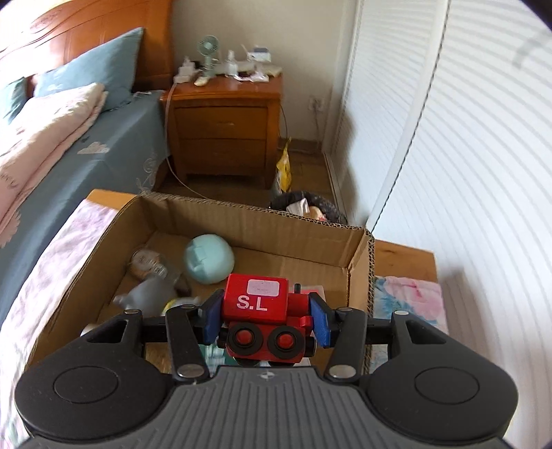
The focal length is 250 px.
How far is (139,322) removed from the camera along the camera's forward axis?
0.08 m

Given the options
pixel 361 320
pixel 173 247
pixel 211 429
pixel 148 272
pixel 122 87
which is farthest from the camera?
pixel 122 87

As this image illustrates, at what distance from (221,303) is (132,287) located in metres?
0.18

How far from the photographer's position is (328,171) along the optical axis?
1355 millimetres

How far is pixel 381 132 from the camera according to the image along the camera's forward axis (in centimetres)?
73.6

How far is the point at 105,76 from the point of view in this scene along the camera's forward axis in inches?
29.33

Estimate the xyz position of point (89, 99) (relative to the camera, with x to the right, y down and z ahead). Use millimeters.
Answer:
(-670, -519, 695)

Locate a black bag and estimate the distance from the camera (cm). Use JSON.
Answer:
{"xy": [310, 207], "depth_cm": 81.3}

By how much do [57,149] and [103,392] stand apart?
933 millimetres

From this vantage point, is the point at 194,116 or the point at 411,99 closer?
the point at 411,99

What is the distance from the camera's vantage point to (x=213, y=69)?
37.76 inches

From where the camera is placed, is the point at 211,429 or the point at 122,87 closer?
the point at 211,429

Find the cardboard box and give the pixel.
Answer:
[358, 273]

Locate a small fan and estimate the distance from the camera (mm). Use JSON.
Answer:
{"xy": [208, 47], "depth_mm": 870}

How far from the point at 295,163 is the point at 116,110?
3.144ft

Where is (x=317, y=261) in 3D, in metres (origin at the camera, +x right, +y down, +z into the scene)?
(0.055, 0.027, 0.280)

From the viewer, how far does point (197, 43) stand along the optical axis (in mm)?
965

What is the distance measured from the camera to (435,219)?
1.405 ft

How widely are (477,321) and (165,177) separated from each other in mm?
1228

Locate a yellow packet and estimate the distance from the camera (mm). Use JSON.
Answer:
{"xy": [285, 170], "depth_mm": 890}

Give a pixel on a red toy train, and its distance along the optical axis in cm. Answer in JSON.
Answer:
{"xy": [264, 312], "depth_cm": 11.9}

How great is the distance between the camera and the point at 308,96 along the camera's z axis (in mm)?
1213
